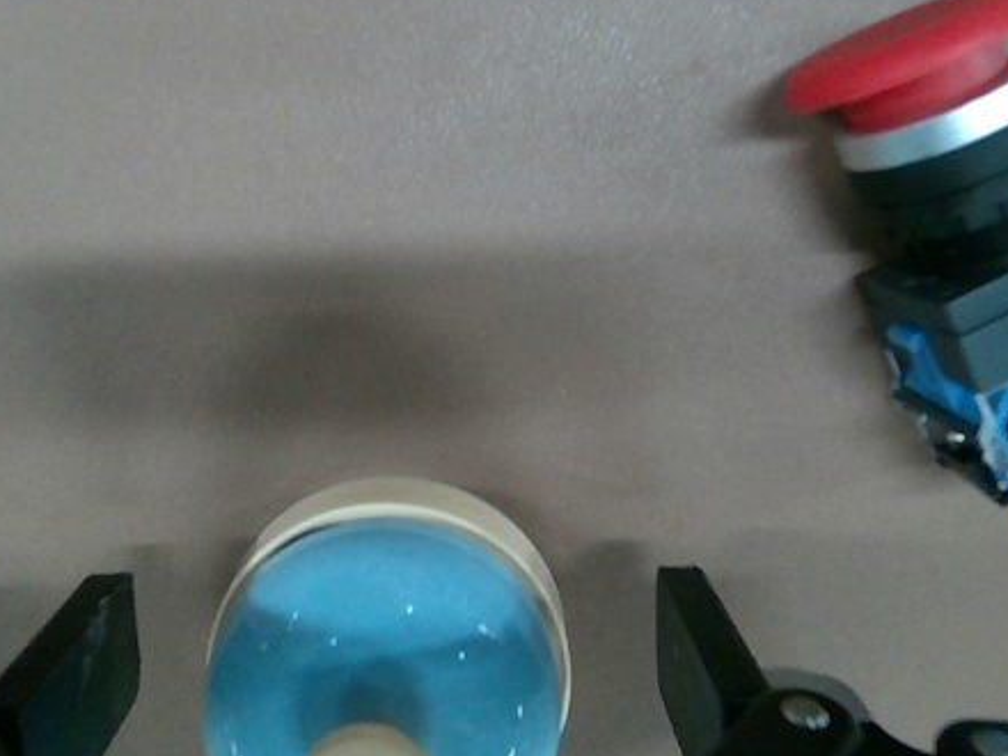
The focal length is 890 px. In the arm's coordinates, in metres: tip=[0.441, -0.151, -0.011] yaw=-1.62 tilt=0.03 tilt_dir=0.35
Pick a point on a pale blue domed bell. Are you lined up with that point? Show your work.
Pale blue domed bell: pixel (383, 656)
Where the gripper would land: (395, 587)
Error right in the picture ≈ 0.000 m
Error up in the picture ≈ 0.003 m
Picture right, in the arm's axes = (cos(yaw), sin(yaw)) = (cos(-1.62), sin(-1.62)) = (-0.049, -0.999)
Picture up, in the arm's axes = (-sin(yaw), cos(yaw)) = (0.999, -0.049)
Move = error right × picture right + error up × picture up = 0.000 × (-0.049, -0.999) + 0.003 × (0.999, -0.049) = (0.003, 0.000) m
Target = tip + move = (0.441, -0.151) + (0.003, 0.000) = (0.444, -0.151) m
Length of the move = √(0.003² + 0.000²) = 0.003 m
Lined up (within 0.02 m)? 0.003 < 0.02, so yes
